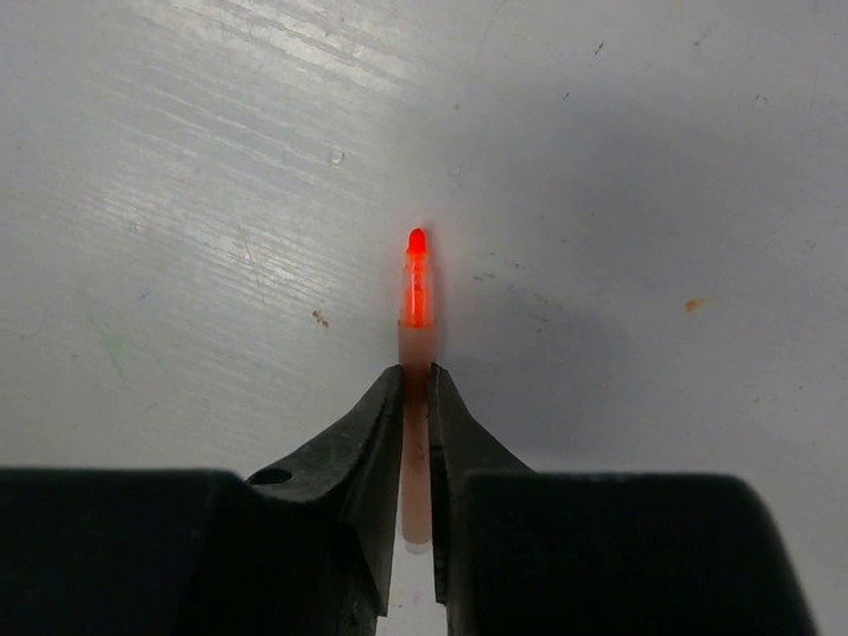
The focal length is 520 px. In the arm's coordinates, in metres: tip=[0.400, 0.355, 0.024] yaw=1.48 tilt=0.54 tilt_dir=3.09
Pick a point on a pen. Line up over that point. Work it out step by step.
Pen: at (416, 325)
Spot straight below the gripper: (417, 369)
Offset right in the image ≈ 0.000 m
Offset up in the image ≈ 0.014 m
Image right, in the arm's axes = (cos(yaw), sin(yaw)) = (cos(1.48), sin(1.48)) = (0.091, 0.996)
Image up, in the arm's axes = (-sin(yaw), cos(yaw)) = (-0.996, 0.091)
Move = offset right × image right + offset up × image up = 0.000 × (0.091, 0.996) + 0.014 × (-0.996, 0.091) = (-0.014, 0.001) m
Goal = tip + move = (0.400, 0.355) + (-0.014, 0.001) = (0.386, 0.356) m
Length of the move = √((-0.014)² + 0.001²) = 0.014 m
Lined up already (within 0.02 m)? 0.014 < 0.02, so yes
